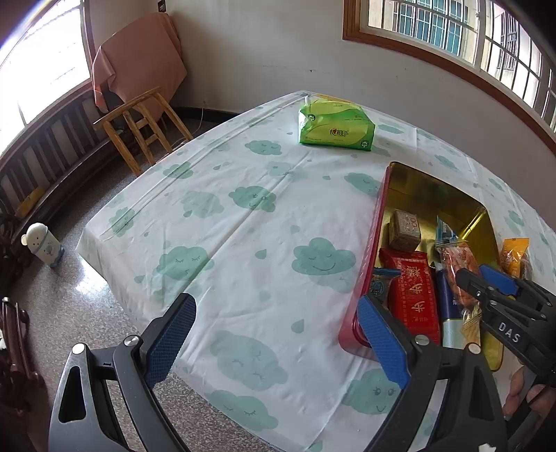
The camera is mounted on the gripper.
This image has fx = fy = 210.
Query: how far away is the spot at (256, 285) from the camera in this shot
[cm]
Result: It's 20.2 centimeters away.
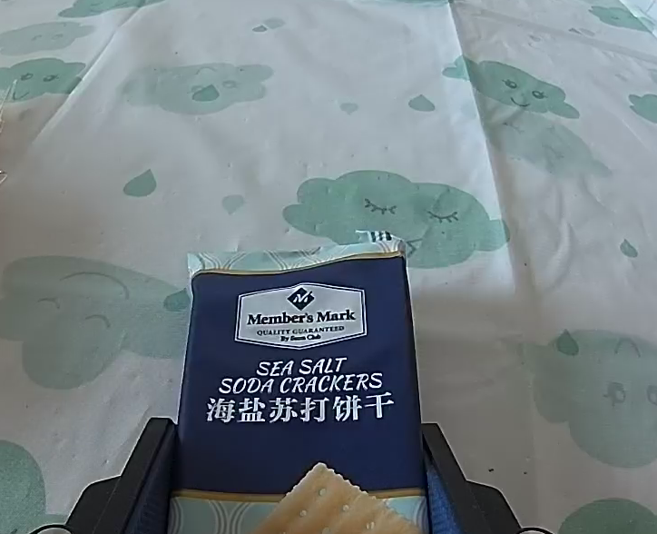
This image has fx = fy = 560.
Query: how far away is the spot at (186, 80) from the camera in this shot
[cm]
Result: It's 23.4 centimeters away.
